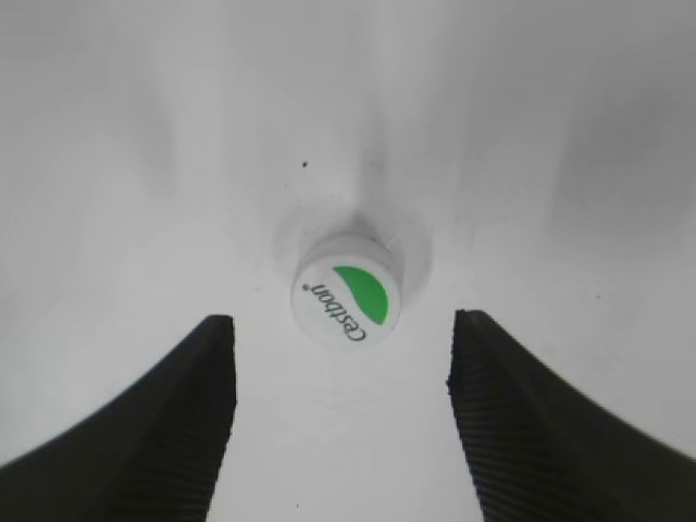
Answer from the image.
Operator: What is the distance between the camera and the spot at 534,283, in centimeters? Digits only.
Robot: 15.3
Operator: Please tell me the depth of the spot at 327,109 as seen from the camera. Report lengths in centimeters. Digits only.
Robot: 13.8
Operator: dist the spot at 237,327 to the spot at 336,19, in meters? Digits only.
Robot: 0.095
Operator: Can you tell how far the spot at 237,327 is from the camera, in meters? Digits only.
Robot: 0.168
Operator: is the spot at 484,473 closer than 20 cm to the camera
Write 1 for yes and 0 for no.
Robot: 1
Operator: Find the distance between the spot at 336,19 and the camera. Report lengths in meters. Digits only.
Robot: 0.129
